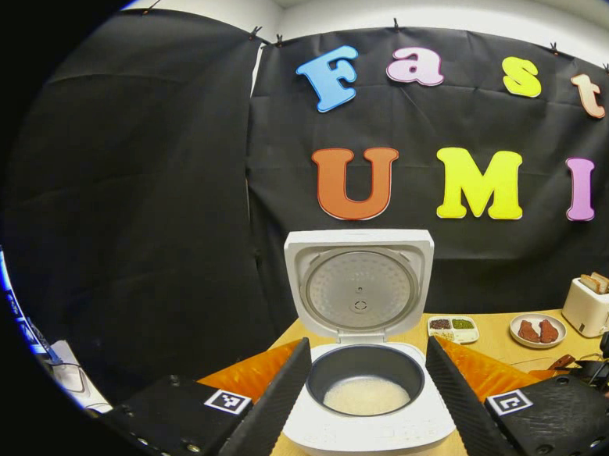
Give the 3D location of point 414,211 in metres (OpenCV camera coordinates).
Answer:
(0.366, -0.066, 0.774)

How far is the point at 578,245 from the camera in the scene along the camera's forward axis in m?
0.48

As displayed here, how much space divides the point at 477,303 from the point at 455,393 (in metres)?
0.86

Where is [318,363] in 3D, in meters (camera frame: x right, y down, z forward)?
(0.007, 0.252, 0.358)

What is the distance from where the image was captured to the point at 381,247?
1.113ft

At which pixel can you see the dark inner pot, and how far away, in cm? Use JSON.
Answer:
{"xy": [363, 369], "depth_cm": 39.1}

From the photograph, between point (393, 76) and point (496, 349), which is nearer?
point (496, 349)

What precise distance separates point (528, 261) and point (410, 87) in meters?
0.87

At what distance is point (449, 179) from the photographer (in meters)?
0.72

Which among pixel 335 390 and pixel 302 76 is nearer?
pixel 335 390

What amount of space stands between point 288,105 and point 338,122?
0.760ft

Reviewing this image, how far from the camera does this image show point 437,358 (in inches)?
4.17

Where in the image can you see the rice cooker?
(368, 425)

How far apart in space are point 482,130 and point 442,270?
595 millimetres

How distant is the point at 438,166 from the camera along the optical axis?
28.75 inches

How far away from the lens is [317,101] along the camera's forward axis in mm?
860

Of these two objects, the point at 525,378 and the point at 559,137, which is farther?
the point at 559,137

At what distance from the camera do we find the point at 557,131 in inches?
19.47

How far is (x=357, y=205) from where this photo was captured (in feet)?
2.77
